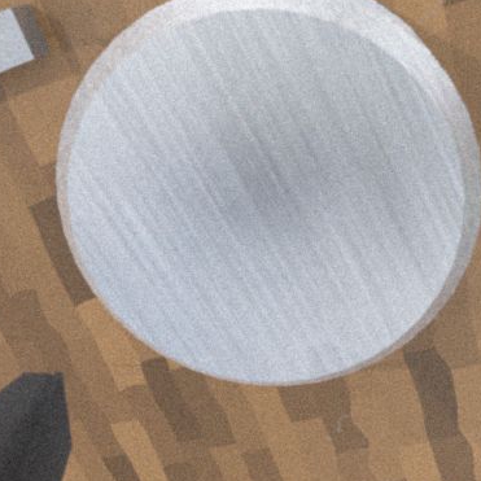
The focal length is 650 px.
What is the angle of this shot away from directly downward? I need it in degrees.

Approx. 25 deg.

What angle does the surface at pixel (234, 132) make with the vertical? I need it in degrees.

Approx. 90 deg.

